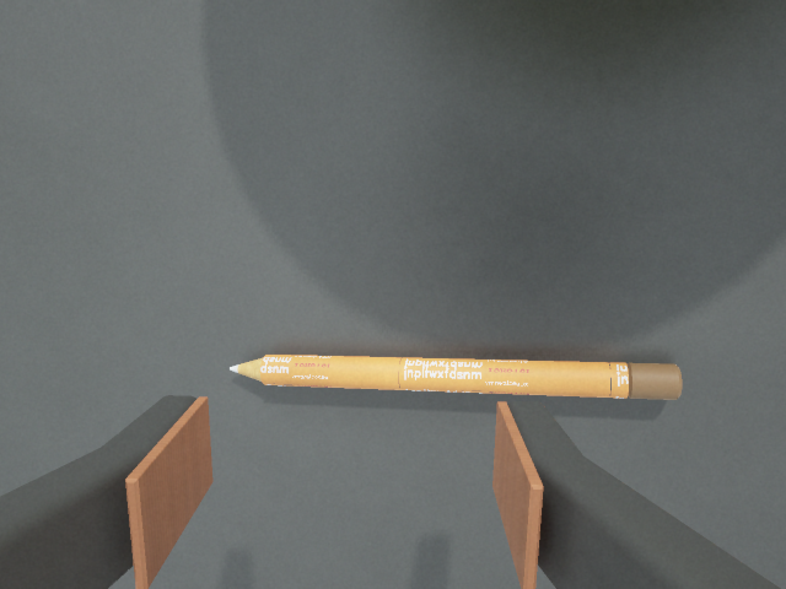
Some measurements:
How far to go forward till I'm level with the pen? 5.8 centimeters
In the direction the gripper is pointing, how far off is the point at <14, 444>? 11.3 centimeters
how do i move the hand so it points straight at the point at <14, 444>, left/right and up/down 15.7 centimeters left, 5.8 centimeters down
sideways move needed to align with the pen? 3.2 centimeters right
